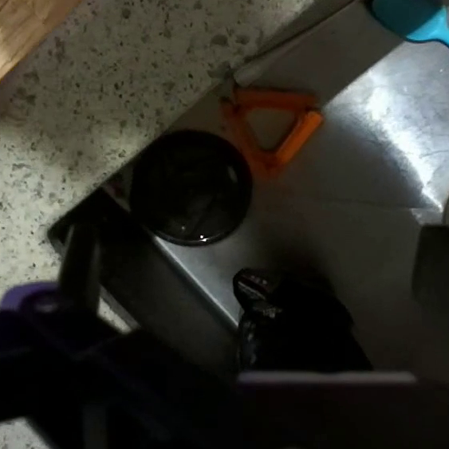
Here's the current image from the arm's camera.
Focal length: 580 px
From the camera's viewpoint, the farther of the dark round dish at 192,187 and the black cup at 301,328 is the dark round dish.
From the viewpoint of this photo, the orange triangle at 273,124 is 51.1 centimetres away.
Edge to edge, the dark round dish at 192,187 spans 11.0 centimetres.
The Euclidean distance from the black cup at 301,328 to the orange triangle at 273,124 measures 17.9 centimetres.
